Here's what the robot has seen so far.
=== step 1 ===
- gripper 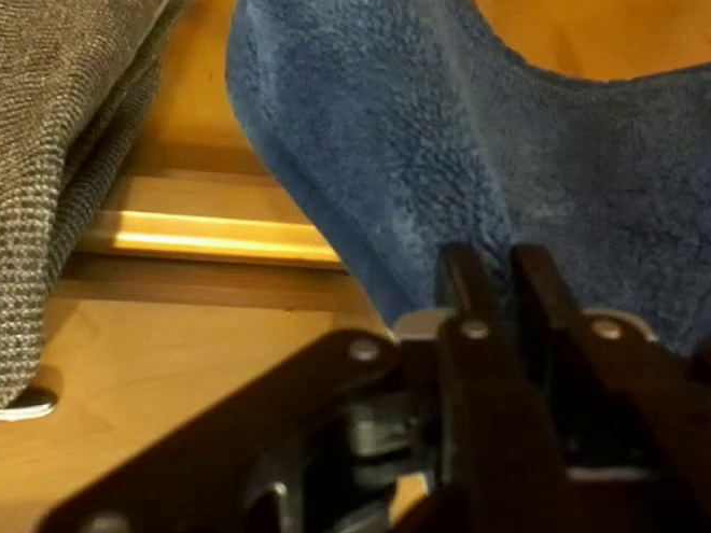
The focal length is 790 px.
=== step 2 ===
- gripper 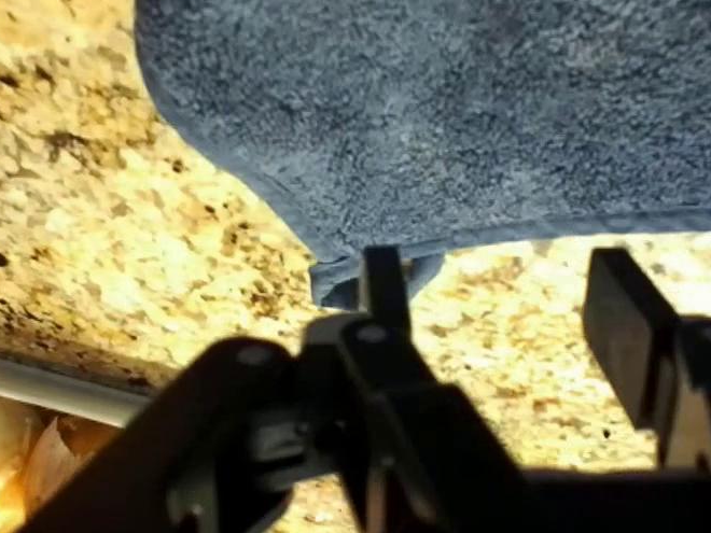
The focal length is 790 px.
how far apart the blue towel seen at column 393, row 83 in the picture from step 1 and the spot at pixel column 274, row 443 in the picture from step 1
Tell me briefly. It's about 119 mm.
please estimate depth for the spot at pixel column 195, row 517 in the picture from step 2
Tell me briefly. It's 96 mm away.
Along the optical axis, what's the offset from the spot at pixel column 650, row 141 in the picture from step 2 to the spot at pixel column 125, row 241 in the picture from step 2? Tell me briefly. About 144 mm further away.
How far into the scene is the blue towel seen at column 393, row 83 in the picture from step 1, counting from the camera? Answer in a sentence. The blue towel seen at column 393, row 83 in the picture from step 1 sits about 196 mm away.
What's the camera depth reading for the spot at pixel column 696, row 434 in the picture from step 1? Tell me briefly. It's about 96 mm away.
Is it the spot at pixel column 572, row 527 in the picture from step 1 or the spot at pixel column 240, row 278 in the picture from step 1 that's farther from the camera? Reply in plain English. The spot at pixel column 240, row 278 in the picture from step 1.
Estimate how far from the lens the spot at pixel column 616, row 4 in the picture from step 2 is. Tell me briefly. I'd estimate 185 mm.
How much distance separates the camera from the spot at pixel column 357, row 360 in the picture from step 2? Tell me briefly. It's roughly 119 mm from the lens.
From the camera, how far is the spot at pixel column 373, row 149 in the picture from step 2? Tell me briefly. 230 mm, roughly.
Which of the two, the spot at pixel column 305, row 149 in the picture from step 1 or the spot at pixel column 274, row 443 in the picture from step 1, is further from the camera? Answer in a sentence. It's the spot at pixel column 305, row 149 in the picture from step 1.
